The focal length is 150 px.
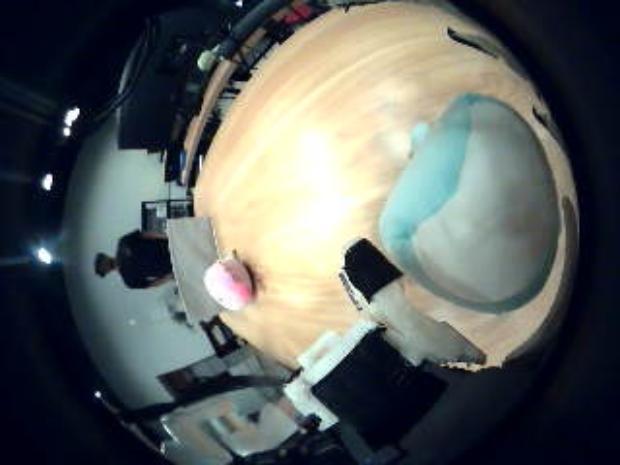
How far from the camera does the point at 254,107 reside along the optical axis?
0.802 ft

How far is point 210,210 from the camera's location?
48.3cm

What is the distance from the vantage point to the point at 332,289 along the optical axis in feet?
0.580

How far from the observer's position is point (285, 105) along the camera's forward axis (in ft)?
0.617

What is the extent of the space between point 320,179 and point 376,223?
0.270 ft

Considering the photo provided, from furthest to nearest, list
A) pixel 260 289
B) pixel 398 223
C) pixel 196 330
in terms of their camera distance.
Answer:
pixel 196 330, pixel 260 289, pixel 398 223

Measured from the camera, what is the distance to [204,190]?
0.529 meters

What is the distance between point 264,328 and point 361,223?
1.202 feet

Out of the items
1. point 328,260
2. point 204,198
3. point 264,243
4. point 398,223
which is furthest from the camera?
point 204,198

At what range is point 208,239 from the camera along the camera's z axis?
428 mm

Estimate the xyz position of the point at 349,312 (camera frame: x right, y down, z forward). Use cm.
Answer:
(5.1, 10.6, 16.3)

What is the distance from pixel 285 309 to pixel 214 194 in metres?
0.430

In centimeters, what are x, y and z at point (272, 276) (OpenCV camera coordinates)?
(-6.8, 8.8, 25.9)

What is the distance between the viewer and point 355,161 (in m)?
0.138

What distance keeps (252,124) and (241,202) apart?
0.170 metres

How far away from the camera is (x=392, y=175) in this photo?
0.385 ft

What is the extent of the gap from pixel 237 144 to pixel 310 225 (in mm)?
290

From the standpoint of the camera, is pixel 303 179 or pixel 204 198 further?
pixel 204 198

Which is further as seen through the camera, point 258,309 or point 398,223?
point 258,309

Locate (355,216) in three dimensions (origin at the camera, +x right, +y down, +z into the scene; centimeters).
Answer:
(4.8, -1.3, 14.6)

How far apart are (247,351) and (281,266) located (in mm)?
3249

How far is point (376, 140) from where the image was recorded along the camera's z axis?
12.0 cm

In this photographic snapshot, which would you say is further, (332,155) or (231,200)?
(231,200)
